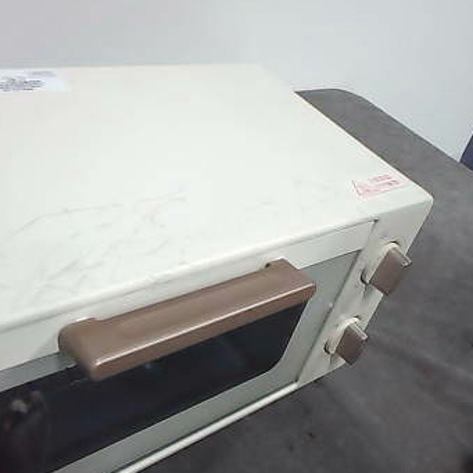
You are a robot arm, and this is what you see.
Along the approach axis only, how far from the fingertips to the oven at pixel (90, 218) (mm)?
194
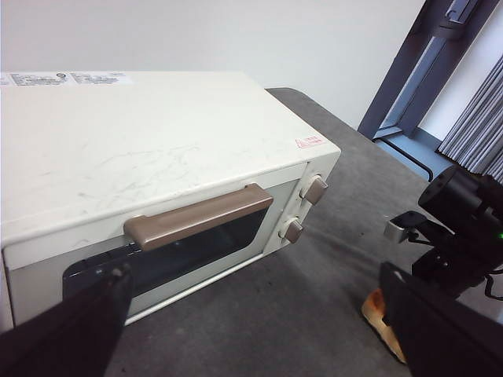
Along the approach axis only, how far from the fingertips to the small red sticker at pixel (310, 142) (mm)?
313
